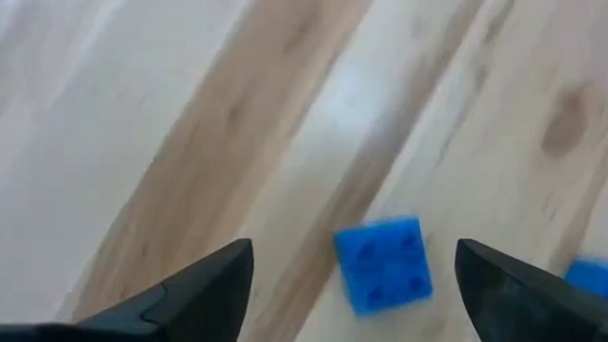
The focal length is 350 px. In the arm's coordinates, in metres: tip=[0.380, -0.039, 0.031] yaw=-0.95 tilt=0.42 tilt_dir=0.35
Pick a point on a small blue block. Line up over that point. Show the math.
Small blue block: at (383, 263)
Going straight down, the gripper lands at: (344, 249)
Offset right in the image ~ 0.015 m
Offset up in the image ~ -0.005 m
Image right, in the arm's axes = (cos(yaw), sin(yaw)) = (cos(-0.95), sin(-0.95)) = (0.582, -0.813)
Image up, in the arm's axes = (-sin(yaw), cos(yaw)) = (0.813, 0.582)
Move = offset right * image right + offset up * image up = 0.015 * (0.582, -0.813) + (-0.005) * (0.813, 0.582) = (0.005, -0.015) m
Target = tip + move = (0.380, -0.039) + (0.005, -0.015) = (0.385, -0.054) m
Length of the move = sqrt(0.005**2 + (-0.015)**2) = 0.016 m
Lined up before moving (within 0.02 m)? 0.016 < 0.02, so yes
